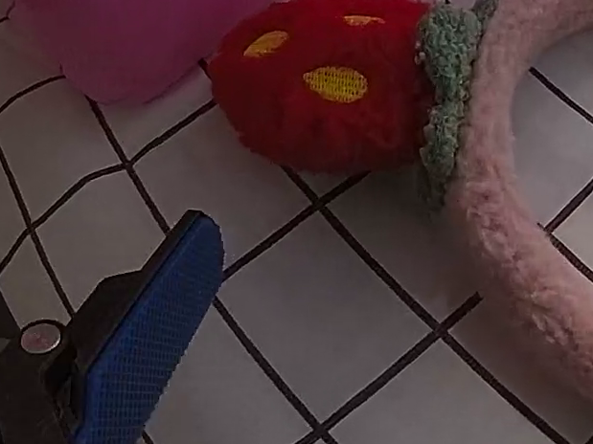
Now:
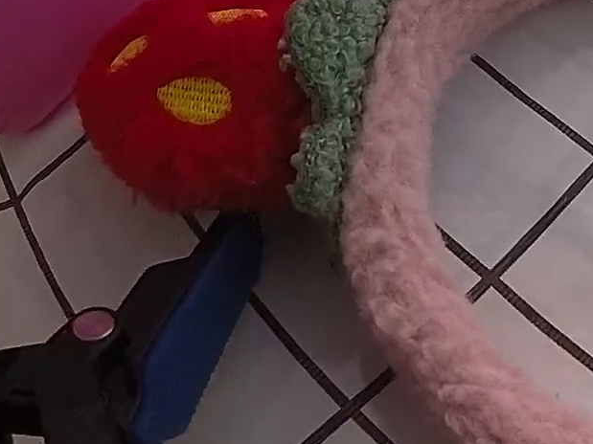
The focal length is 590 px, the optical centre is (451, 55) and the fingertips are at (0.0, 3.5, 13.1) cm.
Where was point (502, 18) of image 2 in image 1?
[555, 37]
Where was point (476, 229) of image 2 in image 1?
[532, 191]
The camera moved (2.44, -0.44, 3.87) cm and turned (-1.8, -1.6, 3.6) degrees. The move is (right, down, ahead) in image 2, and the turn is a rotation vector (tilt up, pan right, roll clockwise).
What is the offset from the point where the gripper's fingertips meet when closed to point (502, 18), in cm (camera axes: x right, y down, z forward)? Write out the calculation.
In image 1: (555, 37)
Lens distortion: small
With the camera's turn undone = (555, 37) rotated by (1.8, 1.6, -3.6) degrees = (570, 11)
Parallax in x = 570 - 502 = 68 px
Pixels from centre = 570 - 451 = 119 px
Depth = (focal length * move right - pixels from centre * move ahead) / parallax = (590 * 2.44 - 119 * 3.87) / 68 = (1439.6 - 460.53) / 68 = 979.07 / 68 = 14.4 cm
Right of the camera = (x - centre x) * depth / focal length = (502 - 451) * 14.4 / 590 = 1.2 cm
Down from the camera = (y - centre y) * depth / focal length = (18 - 55) * 14.4 / 590 = -0.9 cm
Offset = (right, down, depth) - fingertips = (1.2, -0.9, 14.4) - (0.0, 3.5, 13.1) = (1.2, -4.4, 1.3) cm
Is that point where the fingertips would close? no
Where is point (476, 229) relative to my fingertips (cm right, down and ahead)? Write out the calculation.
In image 1: (532, 191)
Lens distortion: small
With the camera's turn undone = (532, 191) rotated by (1.8, 1.6, -3.6) degrees = (556, 166)
Parallax in x = 556 - 476 = 80 px
Pixels from centre = 556 - 451 = 105 px
Depth = (focal length * move right - pixels from centre * move ahead) / parallax = (590 * 2.44 - 105 * 3.87) / 80 = (1439.6 - 406.35) / 80 = 1033.25 / 80 = 12.9 cm
Right of the camera = (x - centre x) * depth / focal length = (476 - 451) * 12.9 / 590 = 0.5 cm
Down from the camera = (y - centre y) * depth / focal length = (229 - 55) * 12.9 / 590 = 3.8 cm
Offset = (right, down, depth) - fingertips = (0.5, 3.8, 12.9) - (0.0, 3.5, 13.1) = (0.5, 0.3, -0.2) cm
Is that point where the fingertips would close? yes
